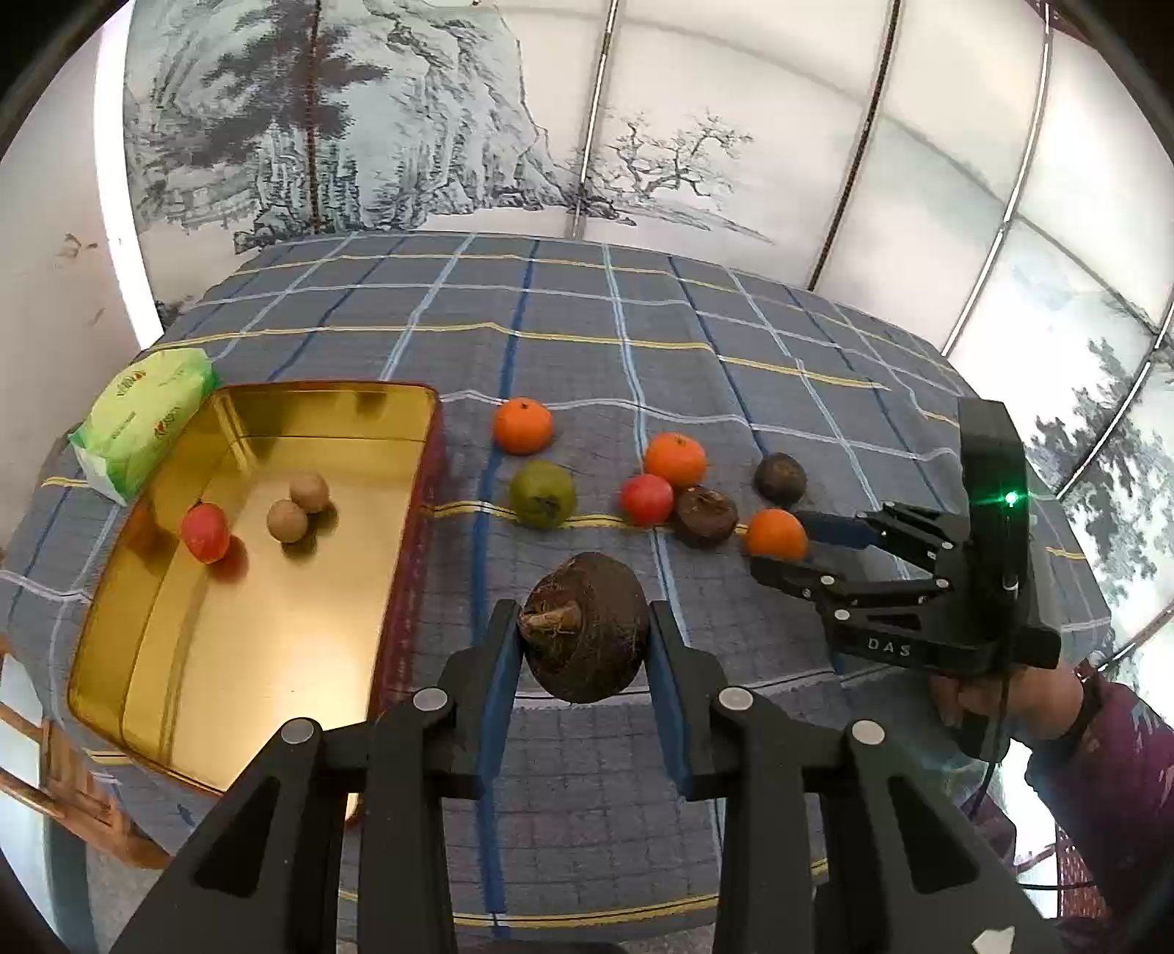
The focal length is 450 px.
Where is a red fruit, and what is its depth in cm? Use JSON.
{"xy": [646, 498], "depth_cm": 25.3}
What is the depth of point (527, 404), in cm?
28.5
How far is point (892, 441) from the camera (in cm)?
39.4
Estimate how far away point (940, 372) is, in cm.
59.6
